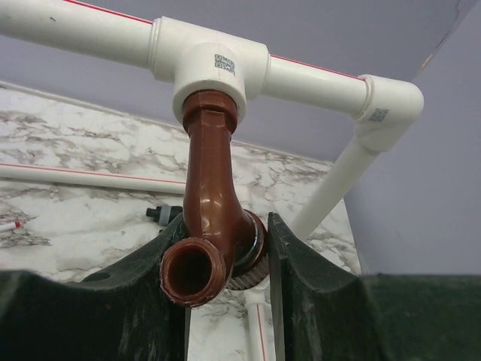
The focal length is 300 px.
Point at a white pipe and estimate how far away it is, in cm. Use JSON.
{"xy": [356, 158], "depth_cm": 23.5}
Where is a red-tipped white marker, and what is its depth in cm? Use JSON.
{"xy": [13, 225], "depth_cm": 43.5}
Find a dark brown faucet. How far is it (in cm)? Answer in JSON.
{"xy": [221, 266], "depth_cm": 8.8}
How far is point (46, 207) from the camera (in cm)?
47.4
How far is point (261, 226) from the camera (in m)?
0.135
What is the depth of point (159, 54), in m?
0.149
